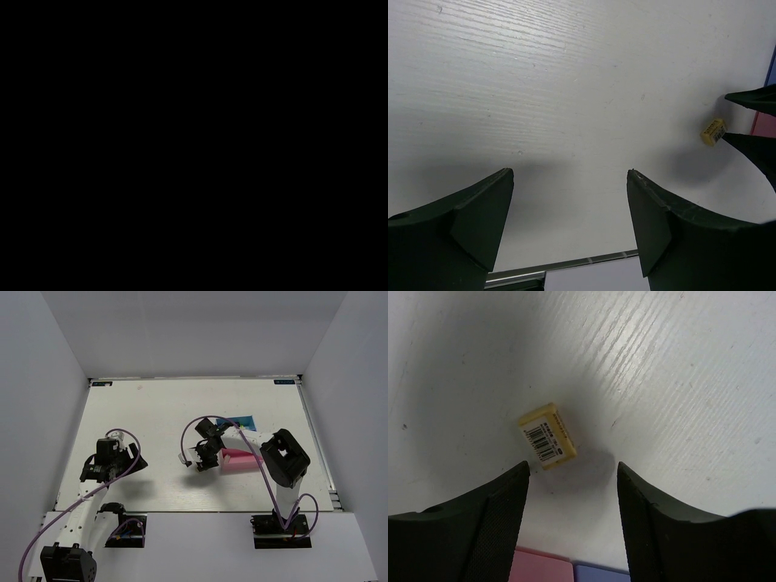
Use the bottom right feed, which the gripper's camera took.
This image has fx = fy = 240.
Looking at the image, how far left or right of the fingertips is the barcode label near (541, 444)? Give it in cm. left by 1.7
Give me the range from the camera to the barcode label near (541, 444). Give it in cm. 13.3
